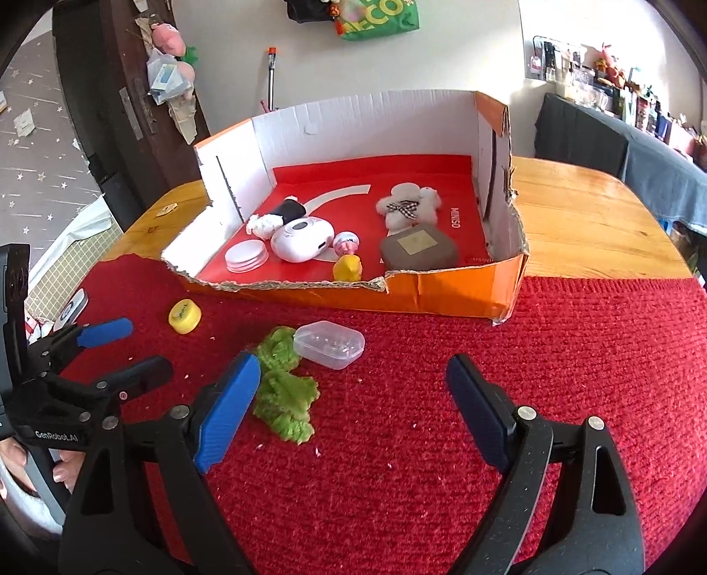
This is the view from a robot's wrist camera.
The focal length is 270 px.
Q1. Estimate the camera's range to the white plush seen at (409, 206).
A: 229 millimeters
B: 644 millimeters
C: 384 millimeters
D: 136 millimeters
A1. A

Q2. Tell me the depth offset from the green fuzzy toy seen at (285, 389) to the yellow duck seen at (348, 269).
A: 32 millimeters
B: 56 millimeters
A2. B

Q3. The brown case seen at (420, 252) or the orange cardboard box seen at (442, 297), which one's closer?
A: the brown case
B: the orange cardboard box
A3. B

